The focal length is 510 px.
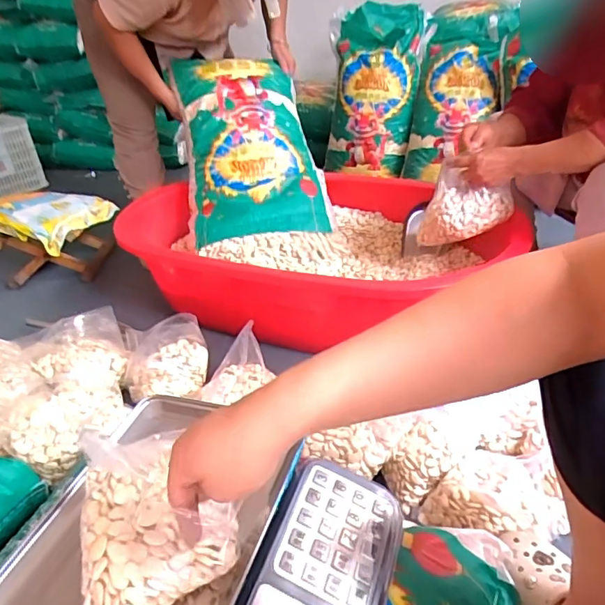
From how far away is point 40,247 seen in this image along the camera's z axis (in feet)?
4.942

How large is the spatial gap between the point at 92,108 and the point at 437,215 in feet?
7.064

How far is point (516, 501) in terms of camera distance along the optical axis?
0.743 metres

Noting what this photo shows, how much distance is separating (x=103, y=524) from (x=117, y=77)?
131.9 cm

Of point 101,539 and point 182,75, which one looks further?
point 182,75

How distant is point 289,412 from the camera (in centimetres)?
33.4

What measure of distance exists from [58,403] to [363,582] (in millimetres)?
612

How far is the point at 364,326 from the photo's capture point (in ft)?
3.228

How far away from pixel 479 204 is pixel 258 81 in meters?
0.759

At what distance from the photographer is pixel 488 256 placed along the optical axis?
48.76 inches

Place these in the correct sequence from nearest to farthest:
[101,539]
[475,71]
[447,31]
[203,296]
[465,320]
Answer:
[465,320] → [101,539] → [203,296] → [475,71] → [447,31]

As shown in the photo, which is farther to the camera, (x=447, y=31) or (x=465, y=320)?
(x=447, y=31)

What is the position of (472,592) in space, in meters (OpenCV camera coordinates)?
(0.196, 0.335, 0.586)

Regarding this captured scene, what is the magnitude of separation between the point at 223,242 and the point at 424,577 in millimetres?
875

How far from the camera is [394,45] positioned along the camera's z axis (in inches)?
72.22

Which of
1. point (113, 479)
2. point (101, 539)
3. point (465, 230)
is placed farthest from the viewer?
point (465, 230)

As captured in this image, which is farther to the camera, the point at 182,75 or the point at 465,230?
the point at 182,75

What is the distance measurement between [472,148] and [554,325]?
0.768 metres

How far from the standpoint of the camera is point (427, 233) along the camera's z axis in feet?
3.579

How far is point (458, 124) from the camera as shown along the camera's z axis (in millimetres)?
1720

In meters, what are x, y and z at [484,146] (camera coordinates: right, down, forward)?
(0.360, -0.309, 1.003)

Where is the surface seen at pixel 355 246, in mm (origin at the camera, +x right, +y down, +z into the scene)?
(136, -143, 1294)

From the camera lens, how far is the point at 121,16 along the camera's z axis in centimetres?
130.0
